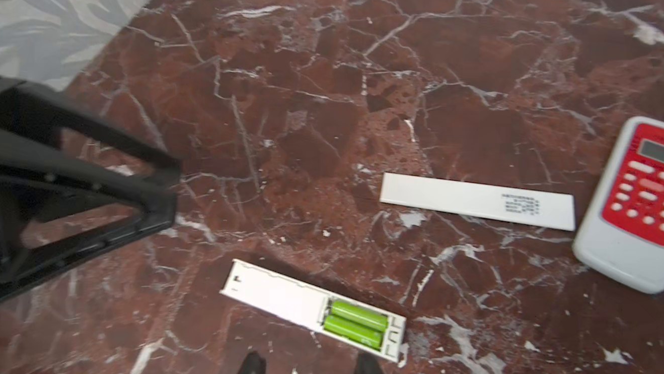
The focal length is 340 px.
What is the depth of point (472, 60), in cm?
37.0
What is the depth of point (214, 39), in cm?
49.7
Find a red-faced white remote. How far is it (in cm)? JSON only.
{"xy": [631, 235], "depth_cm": 24.6}
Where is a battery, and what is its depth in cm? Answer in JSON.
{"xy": [339, 325], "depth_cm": 25.9}
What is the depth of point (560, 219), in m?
0.271
